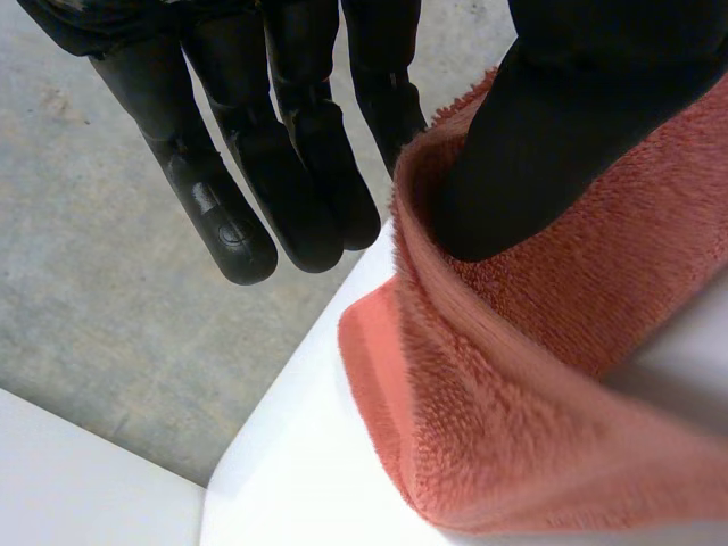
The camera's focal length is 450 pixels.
the spot at (61, 385) further than 1.4 m from cam
Answer: no
camera to the spot at (192, 234) distance pls
In m, please. Digits only.
Answer: 0.578
Give me the depth of the spot at (199, 416). In m, please. Digits only.
Answer: 0.609
Need depth of the spot at (81, 372) from the camera. In m, please. Digits only.
Answer: 0.563
Tell me how far into the scene the spot at (107, 436) sits, measured from the camera. In m, please. Digits only.
Answer: 0.581
How much distance separates the camera from the spot at (36, 400) in m? Digits only.
Answer: 0.553
